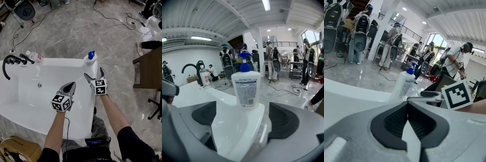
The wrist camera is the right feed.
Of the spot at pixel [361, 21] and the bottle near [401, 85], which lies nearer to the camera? The bottle near [401, 85], it seems.
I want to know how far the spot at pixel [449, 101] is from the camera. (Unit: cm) Close to 16cm.
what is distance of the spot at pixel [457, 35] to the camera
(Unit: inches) Approximately 85in.
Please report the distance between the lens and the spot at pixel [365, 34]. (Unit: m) It's 1.11m away.
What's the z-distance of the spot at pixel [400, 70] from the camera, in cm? Depth: 274cm.
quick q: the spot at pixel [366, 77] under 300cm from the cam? Yes.
